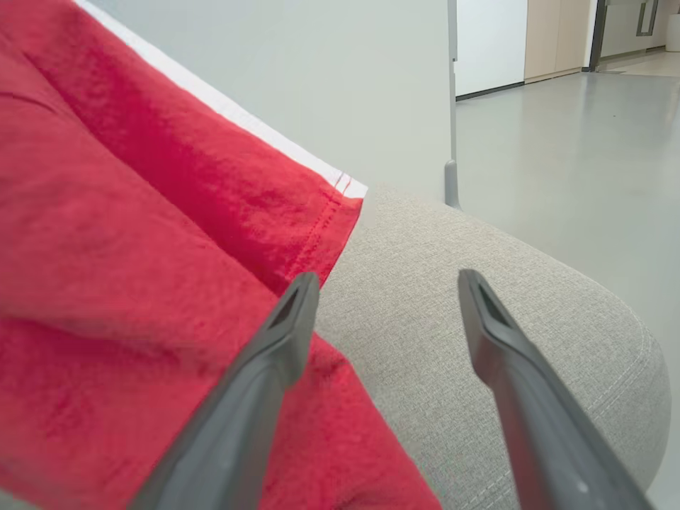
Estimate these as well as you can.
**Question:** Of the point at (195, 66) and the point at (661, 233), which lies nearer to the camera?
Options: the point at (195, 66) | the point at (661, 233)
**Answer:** the point at (195, 66)

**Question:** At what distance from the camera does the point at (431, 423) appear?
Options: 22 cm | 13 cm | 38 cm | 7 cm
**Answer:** 22 cm

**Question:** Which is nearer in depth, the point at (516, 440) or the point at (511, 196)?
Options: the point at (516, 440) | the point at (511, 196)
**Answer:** the point at (516, 440)

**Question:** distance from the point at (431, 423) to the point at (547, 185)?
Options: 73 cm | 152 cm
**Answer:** 152 cm

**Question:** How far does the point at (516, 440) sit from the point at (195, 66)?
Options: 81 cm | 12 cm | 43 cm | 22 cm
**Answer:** 81 cm

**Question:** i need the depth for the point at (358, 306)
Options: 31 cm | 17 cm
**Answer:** 31 cm

